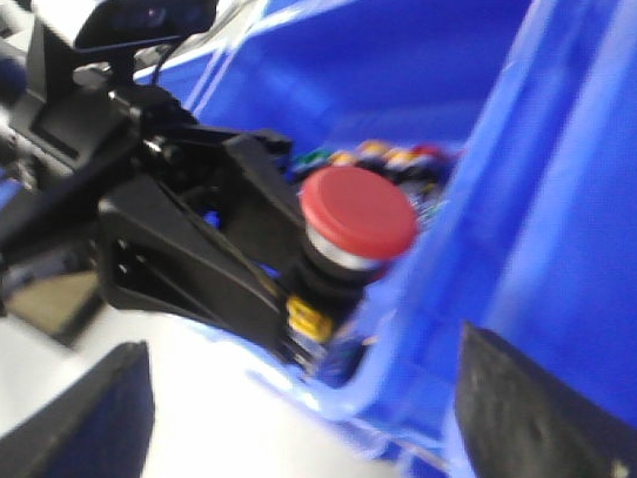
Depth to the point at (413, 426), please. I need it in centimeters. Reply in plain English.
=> The point at (413, 426) has a depth from the camera of 29.5 centimeters.
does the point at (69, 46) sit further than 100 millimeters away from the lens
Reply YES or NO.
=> YES
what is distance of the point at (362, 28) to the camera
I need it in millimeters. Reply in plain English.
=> The depth of the point at (362, 28) is 537 millimeters.
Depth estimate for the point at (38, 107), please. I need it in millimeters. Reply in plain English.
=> The point at (38, 107) lies at roughly 228 millimeters from the camera.
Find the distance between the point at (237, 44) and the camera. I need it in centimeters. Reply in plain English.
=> The point at (237, 44) sits 65.6 centimeters from the camera.
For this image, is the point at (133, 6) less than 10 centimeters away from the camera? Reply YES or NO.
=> NO
